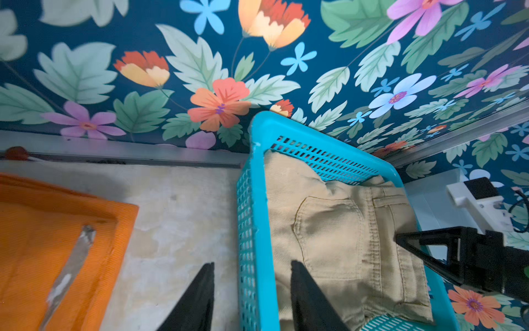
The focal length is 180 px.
the tan pants seen at (329, 238) horizontal side vs hand: right
the tan pants seen at (329, 238) along-axis offset from the jaw tips (meters): 0.136
